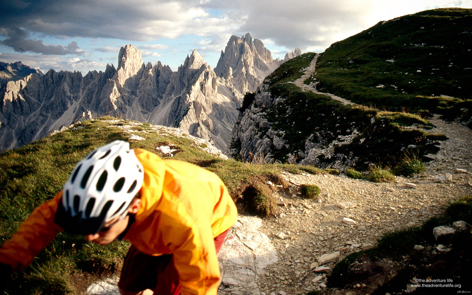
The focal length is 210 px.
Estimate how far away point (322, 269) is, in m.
4.77
